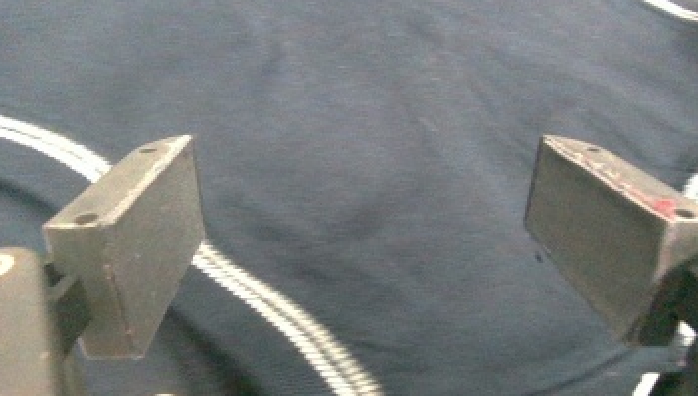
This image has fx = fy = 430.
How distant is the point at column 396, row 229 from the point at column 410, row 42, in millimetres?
116 millimetres
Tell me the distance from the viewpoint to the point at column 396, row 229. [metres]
0.154 metres
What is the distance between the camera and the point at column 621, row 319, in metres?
0.079 metres
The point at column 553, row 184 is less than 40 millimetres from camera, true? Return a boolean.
false
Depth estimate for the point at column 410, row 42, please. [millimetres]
223 millimetres
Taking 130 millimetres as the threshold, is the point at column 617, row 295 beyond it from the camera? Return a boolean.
false
